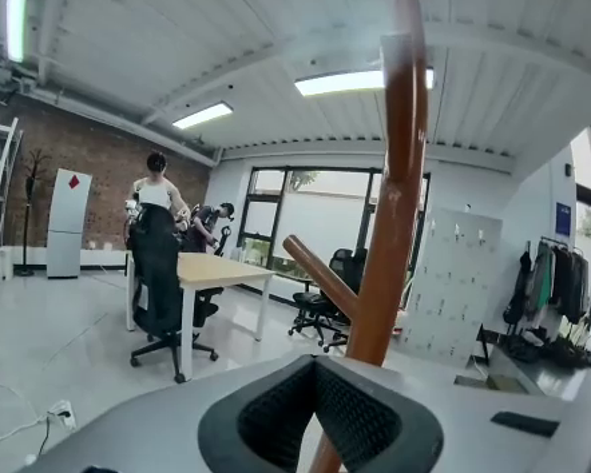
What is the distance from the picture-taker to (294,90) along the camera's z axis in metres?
2.22

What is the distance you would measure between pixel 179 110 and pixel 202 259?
9.101ft

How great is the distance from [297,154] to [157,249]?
10.818ft

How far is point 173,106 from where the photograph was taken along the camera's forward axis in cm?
248.8

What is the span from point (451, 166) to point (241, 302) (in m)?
3.76

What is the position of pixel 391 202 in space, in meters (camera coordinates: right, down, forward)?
(0.066, -0.025, 0.132)

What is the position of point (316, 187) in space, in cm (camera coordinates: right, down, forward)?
(37.6, -90.5, 367.5)

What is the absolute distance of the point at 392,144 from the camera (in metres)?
0.12

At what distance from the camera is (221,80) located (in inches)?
76.94

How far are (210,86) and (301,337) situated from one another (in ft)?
10.32

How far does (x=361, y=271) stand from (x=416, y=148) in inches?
87.59

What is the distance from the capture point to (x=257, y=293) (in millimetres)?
3657

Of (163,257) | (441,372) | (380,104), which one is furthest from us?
(380,104)

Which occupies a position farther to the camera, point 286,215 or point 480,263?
point 286,215

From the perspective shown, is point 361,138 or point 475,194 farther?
point 361,138

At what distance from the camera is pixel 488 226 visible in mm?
1726

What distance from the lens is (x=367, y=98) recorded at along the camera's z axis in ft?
6.78

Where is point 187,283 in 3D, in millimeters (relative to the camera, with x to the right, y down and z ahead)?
(-625, 263, 1070)

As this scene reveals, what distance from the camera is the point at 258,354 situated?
1614mm

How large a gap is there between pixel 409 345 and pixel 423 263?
983mm

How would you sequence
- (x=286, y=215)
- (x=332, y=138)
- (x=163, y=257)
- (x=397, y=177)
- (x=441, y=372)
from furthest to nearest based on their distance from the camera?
(x=286, y=215), (x=332, y=138), (x=441, y=372), (x=163, y=257), (x=397, y=177)

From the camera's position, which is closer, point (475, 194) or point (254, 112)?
point (475, 194)

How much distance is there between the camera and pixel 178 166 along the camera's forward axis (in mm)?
4002
